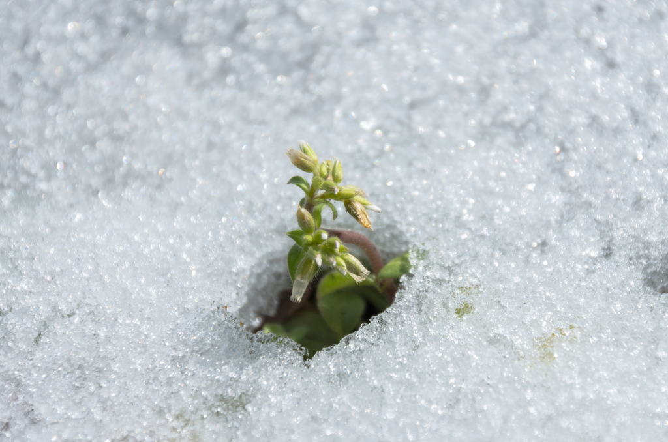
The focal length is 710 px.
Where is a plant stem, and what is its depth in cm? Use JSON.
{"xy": [370, 254], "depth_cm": 12.8}
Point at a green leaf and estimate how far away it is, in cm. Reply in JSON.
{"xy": [353, 287], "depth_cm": 13.6}
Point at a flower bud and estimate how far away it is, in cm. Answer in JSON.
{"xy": [303, 278], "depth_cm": 11.3}
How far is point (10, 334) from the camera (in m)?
0.122
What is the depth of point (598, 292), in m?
0.117
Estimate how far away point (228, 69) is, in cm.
15.7
